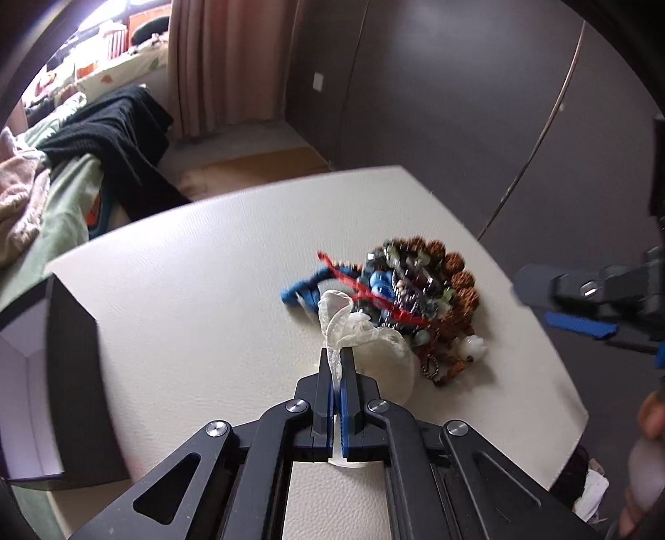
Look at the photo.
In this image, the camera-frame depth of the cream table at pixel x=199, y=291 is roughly 15.4cm.
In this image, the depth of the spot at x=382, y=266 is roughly 14.9cm.
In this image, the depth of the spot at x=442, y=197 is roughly 62.0cm.
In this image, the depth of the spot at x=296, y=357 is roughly 14.2cm.
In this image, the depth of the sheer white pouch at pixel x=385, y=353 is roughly 12.7cm.
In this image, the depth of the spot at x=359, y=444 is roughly 6.6cm.
